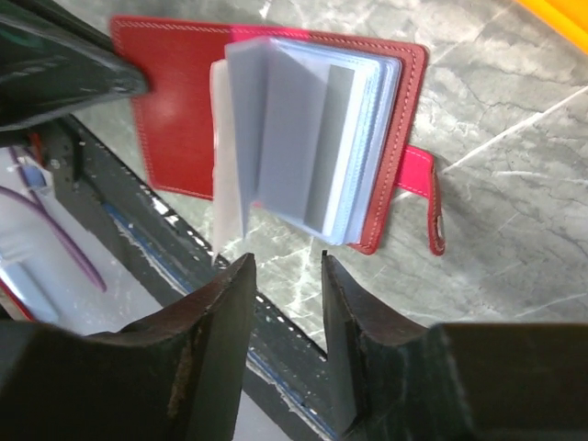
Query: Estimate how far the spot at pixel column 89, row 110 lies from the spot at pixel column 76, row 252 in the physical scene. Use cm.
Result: Roughly 19.5cm
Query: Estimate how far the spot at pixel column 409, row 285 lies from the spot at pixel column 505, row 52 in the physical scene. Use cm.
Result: Roughly 11.9cm
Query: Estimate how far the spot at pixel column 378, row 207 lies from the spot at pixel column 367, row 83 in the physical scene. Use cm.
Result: Roughly 6.1cm
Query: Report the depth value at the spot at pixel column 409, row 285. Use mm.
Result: Roughly 198mm
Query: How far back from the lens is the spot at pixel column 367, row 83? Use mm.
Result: Roughly 161mm
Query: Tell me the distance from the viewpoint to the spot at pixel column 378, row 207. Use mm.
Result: Roughly 185mm
